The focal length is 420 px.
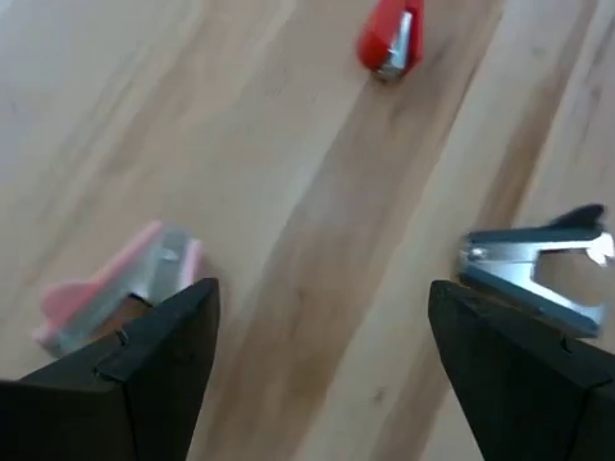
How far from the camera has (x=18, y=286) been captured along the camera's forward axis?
0.137 meters

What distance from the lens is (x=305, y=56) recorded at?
184mm

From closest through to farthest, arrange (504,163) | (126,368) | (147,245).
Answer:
(126,368), (147,245), (504,163)

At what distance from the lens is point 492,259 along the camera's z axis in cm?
16.8

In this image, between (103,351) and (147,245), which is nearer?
(103,351)

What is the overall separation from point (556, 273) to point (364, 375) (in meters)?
0.103

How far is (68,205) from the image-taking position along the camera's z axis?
147 mm

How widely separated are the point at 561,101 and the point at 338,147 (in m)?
0.124

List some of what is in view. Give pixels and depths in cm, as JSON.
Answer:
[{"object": "pink stapler", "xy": [113, 293], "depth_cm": 13.2}, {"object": "red stapler", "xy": [388, 37], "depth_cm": 17.8}, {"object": "black staple remover", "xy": [513, 272], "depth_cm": 16.7}]

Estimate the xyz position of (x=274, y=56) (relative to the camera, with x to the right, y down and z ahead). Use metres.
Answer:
(-0.014, -0.075, 0.181)

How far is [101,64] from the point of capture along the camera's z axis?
16.1 centimetres

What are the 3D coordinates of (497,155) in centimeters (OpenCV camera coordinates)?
(8.9, -3.5, 19.8)

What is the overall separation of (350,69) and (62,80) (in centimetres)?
12.0

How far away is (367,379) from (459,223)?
0.079 meters

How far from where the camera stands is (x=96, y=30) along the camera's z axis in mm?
164

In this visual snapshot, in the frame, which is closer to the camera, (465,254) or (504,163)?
(465,254)

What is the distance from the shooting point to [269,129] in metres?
0.173

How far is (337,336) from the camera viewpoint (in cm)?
16.1
